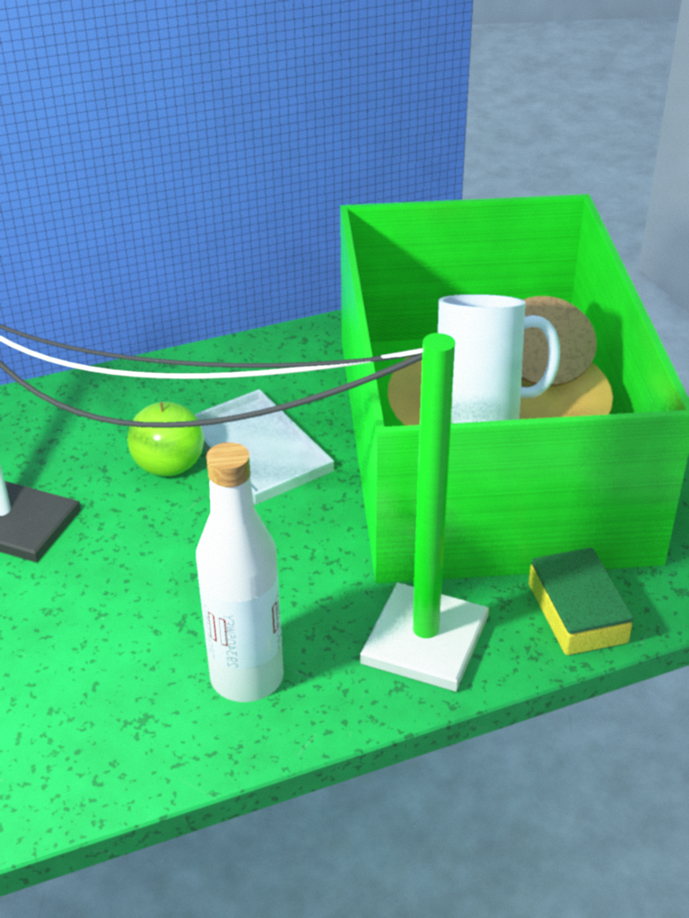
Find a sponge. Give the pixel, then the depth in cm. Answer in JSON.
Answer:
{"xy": [579, 601], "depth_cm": 105.5}

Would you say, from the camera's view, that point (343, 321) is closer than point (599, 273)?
No

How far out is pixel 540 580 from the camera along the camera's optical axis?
3.542ft

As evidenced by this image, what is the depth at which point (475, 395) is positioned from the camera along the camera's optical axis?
3.586ft

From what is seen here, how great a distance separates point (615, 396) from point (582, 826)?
2.171 feet

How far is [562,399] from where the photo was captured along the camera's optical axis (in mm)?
1185

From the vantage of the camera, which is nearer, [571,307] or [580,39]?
[571,307]

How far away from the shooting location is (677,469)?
41.74 inches

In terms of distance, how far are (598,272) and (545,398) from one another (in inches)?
6.71

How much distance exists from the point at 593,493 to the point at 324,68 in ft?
2.273

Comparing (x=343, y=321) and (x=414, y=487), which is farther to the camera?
(x=343, y=321)

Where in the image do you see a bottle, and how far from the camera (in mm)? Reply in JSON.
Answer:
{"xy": [239, 584], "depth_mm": 931}

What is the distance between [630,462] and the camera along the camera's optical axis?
1.051 m

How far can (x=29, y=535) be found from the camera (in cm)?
114.7

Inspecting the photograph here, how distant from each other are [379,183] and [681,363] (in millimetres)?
1013

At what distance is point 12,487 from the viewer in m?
1.200

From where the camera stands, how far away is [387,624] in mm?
1059

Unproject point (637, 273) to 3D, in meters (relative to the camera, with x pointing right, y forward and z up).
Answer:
(0.619, 2.676, 0.392)

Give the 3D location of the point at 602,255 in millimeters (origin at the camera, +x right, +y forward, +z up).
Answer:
(256, 1256, 203)
